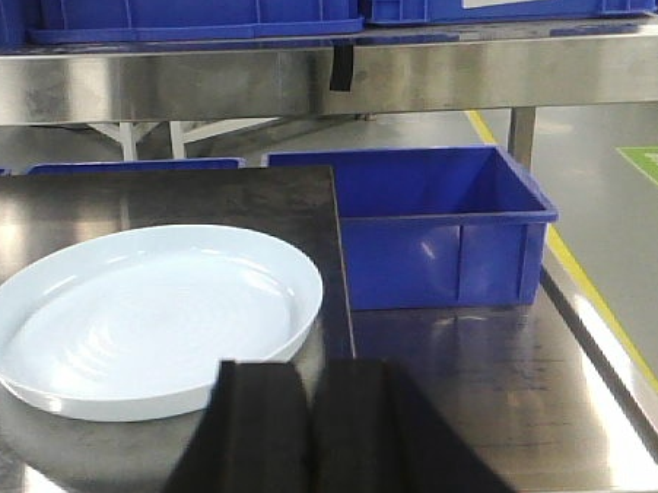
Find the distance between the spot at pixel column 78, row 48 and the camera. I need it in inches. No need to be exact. 25 inches
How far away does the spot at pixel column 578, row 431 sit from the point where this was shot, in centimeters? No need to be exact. 91 centimeters
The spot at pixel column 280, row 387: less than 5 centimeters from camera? no
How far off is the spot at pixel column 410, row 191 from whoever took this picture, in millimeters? 1428 millimeters
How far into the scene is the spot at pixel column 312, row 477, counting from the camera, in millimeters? 90 millimeters
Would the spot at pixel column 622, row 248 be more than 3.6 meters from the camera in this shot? no
